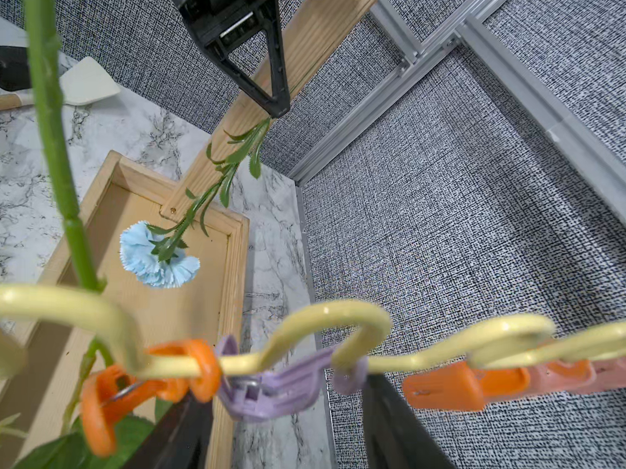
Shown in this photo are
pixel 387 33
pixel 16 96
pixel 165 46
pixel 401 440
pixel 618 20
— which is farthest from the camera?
pixel 387 33

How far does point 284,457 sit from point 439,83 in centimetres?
69.6

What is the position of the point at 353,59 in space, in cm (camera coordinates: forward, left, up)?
(60.7, -8.2, 35.0)

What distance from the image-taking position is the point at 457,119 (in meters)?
0.549

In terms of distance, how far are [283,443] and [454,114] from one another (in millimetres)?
608

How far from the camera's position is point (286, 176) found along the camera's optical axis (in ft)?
2.545

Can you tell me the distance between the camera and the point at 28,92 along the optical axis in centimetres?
37.5

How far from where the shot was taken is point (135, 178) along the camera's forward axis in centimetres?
40.8

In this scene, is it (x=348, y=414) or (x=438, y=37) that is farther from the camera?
(x=438, y=37)

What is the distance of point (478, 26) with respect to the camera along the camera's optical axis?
0.522 metres

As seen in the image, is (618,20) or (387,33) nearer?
(618,20)

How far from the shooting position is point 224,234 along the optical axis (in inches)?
20.43

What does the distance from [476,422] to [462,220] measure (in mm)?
267

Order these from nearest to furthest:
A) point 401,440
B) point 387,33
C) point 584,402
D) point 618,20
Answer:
1. point 401,440
2. point 584,402
3. point 618,20
4. point 387,33

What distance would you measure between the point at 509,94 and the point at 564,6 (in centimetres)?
13.1

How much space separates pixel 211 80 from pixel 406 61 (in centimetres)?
41.3

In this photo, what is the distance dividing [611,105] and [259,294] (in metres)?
0.558

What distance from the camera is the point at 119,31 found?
488mm

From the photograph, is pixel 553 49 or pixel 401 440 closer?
pixel 401 440

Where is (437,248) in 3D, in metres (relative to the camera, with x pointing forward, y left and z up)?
(0.501, -0.208, -0.022)

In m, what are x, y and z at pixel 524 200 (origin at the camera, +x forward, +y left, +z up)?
(0.430, -0.298, 0.046)

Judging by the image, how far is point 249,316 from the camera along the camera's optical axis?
0.485 meters

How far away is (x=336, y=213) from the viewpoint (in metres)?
0.696
